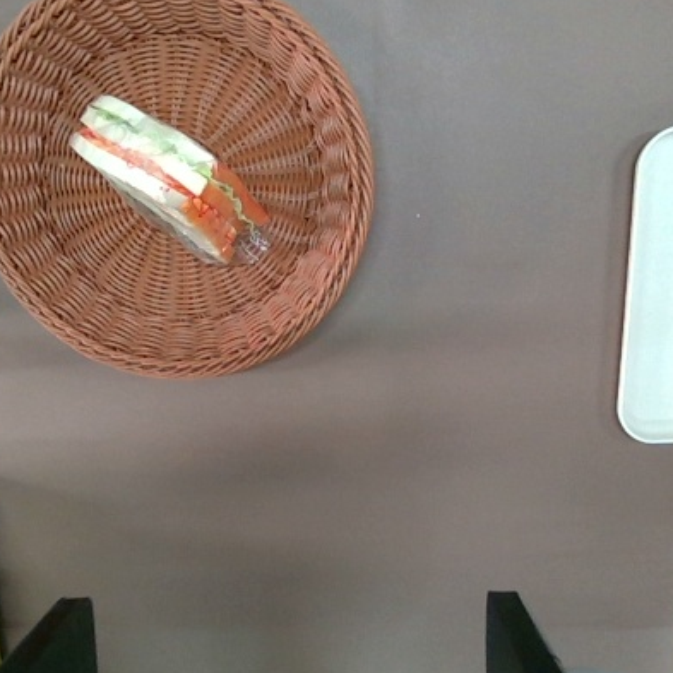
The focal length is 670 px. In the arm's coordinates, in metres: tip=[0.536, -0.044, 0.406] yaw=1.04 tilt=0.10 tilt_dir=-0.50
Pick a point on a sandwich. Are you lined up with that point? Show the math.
Sandwich: at (161, 170)
Spot straight below the gripper: (315, 309)
Offset right in the picture ≈ -0.095 m
Offset up in the picture ≈ 0.101 m
Picture right, in the arm's axes = (cos(yaw), sin(yaw)) = (cos(1.04), sin(1.04)) = (0.506, 0.862)
Picture up, in the arm's axes = (-sin(yaw), cos(yaw)) = (-0.862, 0.506)
Move = offset right × picture right + offset up × picture up = -0.095 × (0.506, 0.862) + 0.101 × (-0.862, 0.506) = (-0.135, -0.031) m
Goal = tip + move = (0.536, -0.044) + (-0.135, -0.031) = (0.401, -0.075) m
Length of the move = √((-0.135)² + (-0.031)²) = 0.139 m
Lined up (within 0.02 m)? 0.139 ≥ 0.02, so no
